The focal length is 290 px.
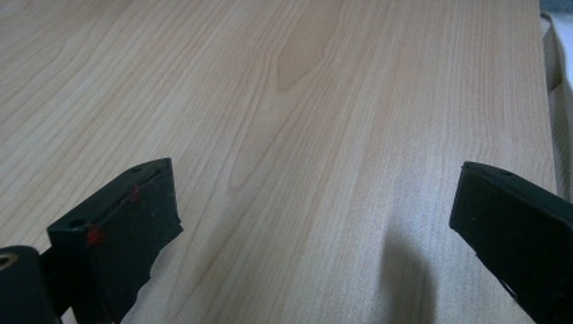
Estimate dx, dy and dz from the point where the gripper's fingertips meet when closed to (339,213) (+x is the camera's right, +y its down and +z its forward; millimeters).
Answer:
(11, 13, 3)

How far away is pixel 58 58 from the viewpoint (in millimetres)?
162

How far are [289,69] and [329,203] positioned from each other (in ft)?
0.255

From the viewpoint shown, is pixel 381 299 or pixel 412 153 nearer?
pixel 381 299

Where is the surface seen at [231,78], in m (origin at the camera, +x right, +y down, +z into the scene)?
(-0.029, -0.044, 0.154)

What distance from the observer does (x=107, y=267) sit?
61mm

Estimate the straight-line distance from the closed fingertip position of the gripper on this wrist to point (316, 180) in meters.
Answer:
0.011

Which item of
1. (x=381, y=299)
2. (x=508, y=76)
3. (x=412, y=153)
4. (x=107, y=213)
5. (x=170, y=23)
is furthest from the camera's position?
(x=170, y=23)

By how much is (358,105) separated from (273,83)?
0.045m

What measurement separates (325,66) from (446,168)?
79 millimetres

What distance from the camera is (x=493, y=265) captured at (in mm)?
75

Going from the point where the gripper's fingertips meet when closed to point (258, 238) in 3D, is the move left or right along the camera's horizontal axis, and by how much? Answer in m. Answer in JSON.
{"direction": "left", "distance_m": 0.020}

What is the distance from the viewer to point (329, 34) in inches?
6.72

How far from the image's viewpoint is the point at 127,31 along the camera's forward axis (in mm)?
174

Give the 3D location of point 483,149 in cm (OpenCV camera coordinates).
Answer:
(8.8, -0.6, 13.1)

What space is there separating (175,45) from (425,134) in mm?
142

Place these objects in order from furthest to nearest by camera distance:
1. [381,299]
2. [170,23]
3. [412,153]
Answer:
[170,23]
[412,153]
[381,299]

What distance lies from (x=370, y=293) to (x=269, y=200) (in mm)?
50

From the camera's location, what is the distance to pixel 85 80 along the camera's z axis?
0.154m

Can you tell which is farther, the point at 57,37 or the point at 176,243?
the point at 57,37

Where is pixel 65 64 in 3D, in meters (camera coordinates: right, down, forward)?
(-0.122, -0.054, 0.160)

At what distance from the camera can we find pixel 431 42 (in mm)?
167

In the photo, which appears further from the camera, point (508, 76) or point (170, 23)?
point (170, 23)

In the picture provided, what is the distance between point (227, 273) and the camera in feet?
0.345

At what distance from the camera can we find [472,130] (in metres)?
0.136

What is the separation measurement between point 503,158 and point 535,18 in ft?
0.374

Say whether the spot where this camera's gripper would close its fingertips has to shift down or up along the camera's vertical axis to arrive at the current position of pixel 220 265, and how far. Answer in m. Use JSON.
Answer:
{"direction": "down", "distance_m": 0.030}
